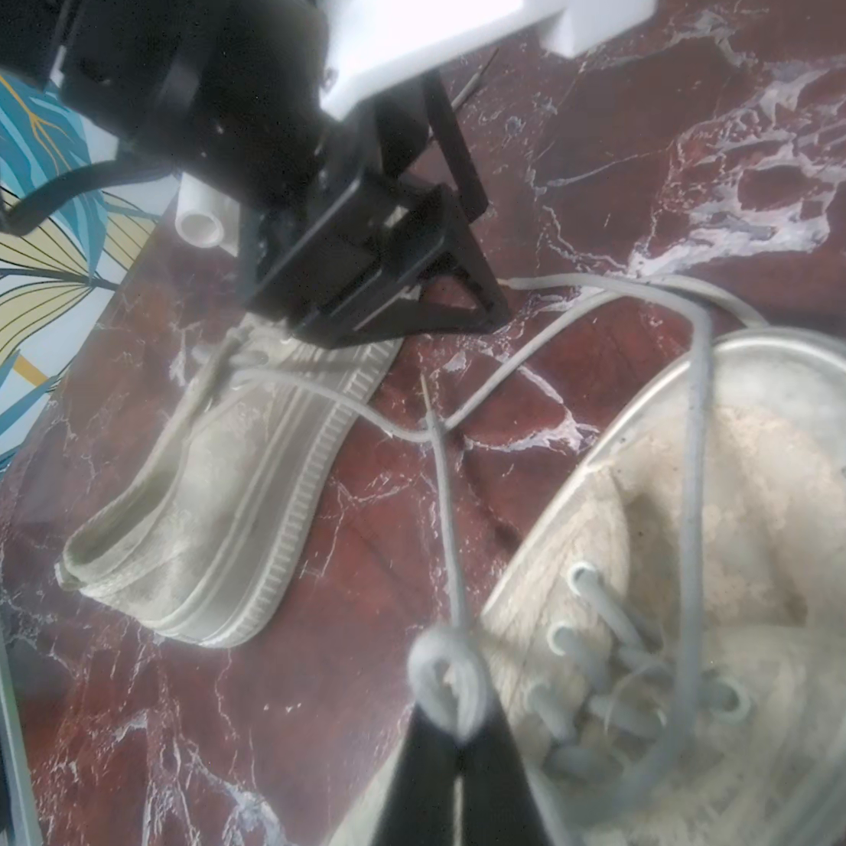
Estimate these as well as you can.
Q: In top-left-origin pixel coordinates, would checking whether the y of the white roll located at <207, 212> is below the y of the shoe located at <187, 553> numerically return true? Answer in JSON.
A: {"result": "yes"}
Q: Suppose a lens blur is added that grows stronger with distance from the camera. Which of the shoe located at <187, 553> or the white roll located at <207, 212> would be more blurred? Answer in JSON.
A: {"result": "the white roll"}
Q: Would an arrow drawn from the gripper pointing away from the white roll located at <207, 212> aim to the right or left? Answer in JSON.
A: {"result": "right"}
